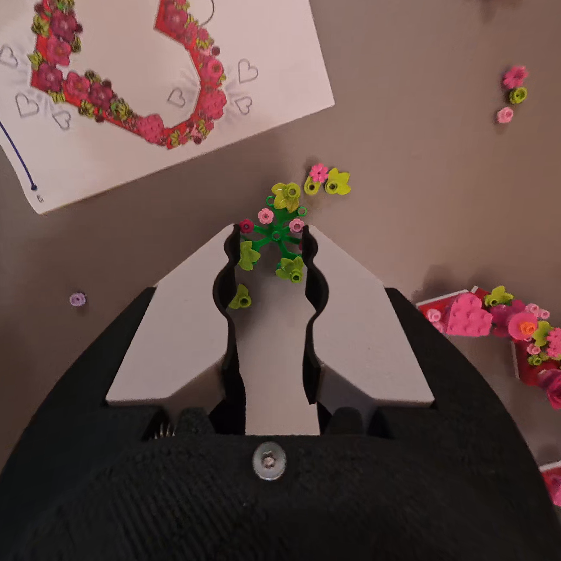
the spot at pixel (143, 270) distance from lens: 16.9 centimetres.
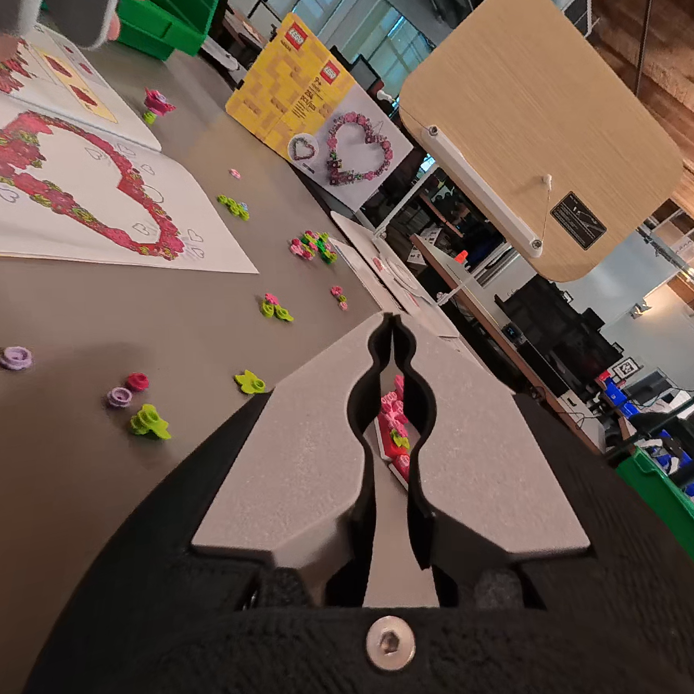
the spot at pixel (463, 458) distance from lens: 7.7 centimetres.
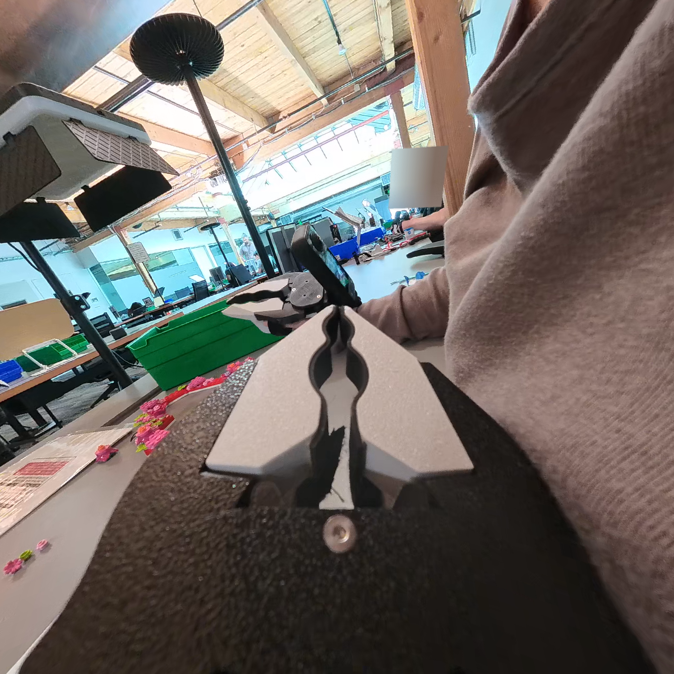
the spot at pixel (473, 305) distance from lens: 8.9 centimetres.
